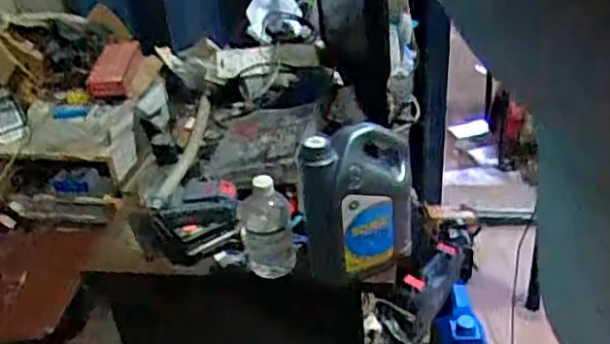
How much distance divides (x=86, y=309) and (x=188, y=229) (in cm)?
66.7

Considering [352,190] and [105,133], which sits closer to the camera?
[352,190]

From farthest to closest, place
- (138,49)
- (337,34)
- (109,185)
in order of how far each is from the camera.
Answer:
(109,185), (138,49), (337,34)

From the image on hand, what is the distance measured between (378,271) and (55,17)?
0.690 meters

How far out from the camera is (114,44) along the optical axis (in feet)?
3.726

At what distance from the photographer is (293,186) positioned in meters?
1.006

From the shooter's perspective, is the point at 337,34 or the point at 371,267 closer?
the point at 371,267

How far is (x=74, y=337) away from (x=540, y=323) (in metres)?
1.040

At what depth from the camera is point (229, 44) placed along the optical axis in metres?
1.066

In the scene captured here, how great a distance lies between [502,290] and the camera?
1471mm

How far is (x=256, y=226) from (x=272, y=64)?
269 mm

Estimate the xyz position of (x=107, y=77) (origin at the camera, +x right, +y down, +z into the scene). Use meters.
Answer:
(-0.365, -0.175, 1.199)

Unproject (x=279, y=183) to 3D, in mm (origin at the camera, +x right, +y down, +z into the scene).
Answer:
(-40, 18, 1017)

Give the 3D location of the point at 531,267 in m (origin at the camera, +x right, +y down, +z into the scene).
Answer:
(0.495, 0.209, 1.416)

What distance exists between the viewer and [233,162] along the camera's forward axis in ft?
3.297

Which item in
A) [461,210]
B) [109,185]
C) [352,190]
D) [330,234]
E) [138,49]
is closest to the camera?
[352,190]

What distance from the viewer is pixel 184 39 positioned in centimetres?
110.1

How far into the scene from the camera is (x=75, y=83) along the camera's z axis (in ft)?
3.962

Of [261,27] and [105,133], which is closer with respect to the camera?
[261,27]

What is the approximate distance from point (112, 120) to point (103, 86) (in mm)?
87

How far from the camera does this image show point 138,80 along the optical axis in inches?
47.90

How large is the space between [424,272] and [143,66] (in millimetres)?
732

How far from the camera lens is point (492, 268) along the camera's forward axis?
4.895ft
